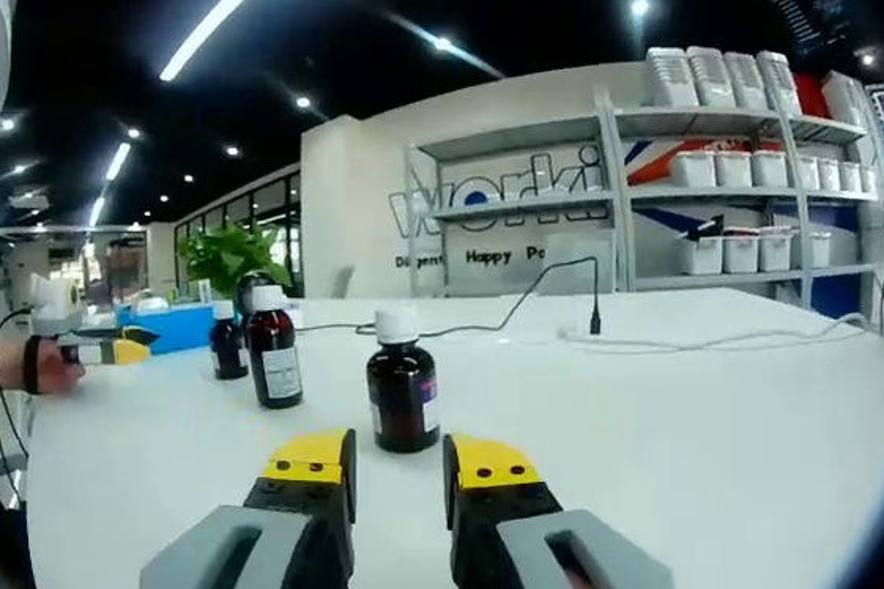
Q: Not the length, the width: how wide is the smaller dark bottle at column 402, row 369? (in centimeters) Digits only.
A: 4.4
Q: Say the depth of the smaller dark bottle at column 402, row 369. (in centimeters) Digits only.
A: 20.6
